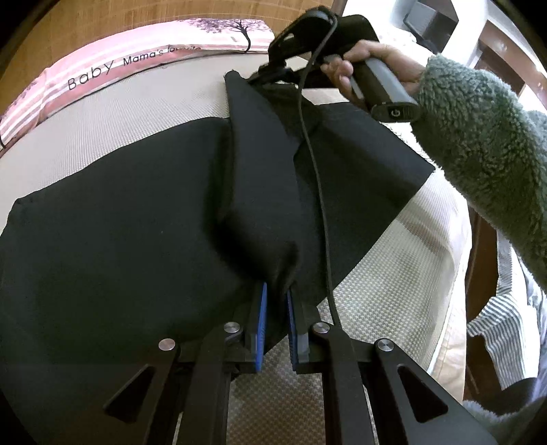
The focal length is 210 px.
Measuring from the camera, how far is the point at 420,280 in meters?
0.16

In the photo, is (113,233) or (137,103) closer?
(113,233)

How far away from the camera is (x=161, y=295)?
0.369 feet

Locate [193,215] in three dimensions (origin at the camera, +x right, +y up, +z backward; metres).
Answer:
(-0.057, 0.012, -0.141)

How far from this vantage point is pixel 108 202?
129 mm

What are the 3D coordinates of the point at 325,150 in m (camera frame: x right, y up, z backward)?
(0.056, 0.089, -0.212)

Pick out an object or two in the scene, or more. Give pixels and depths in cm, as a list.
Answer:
- bed (376,308): 13.6 cm
- black pants (120,223): 12.5 cm

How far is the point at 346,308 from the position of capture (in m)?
0.13

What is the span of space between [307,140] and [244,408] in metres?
0.24

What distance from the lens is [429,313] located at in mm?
140

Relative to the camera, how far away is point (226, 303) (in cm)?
11.9

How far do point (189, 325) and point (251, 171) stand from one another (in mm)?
115

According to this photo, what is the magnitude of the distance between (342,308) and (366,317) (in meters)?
0.02

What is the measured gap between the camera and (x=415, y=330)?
13.0 centimetres

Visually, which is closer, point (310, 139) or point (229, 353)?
point (229, 353)

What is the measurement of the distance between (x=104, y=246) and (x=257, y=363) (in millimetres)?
131

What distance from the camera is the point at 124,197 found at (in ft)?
0.44

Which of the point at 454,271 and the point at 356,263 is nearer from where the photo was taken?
the point at 356,263
